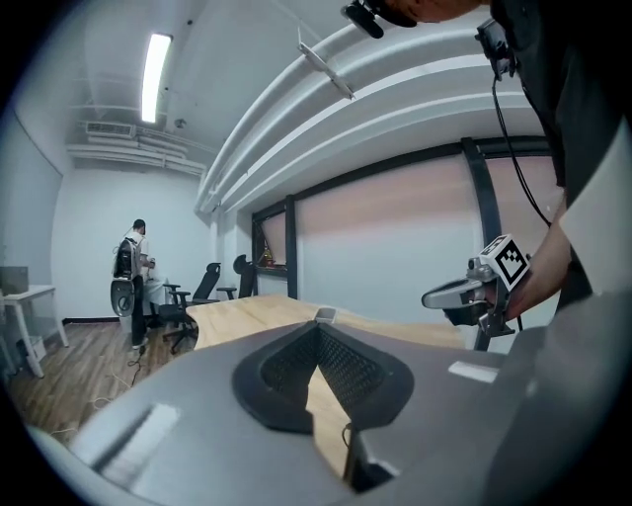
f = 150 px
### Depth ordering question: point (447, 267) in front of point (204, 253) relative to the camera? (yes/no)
yes

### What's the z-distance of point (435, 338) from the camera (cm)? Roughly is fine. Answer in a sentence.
It's 44 centimetres away.

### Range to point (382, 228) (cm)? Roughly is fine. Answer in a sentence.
It's about 109 centimetres away.

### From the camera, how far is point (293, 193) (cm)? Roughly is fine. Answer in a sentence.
It's roughly 168 centimetres from the lens.

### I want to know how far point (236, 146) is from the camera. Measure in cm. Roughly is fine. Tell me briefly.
Depth: 106 centimetres.

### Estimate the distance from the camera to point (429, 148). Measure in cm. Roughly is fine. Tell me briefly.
Depth: 79 centimetres.

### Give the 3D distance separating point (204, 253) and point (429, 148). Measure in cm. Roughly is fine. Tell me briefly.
~368 centimetres

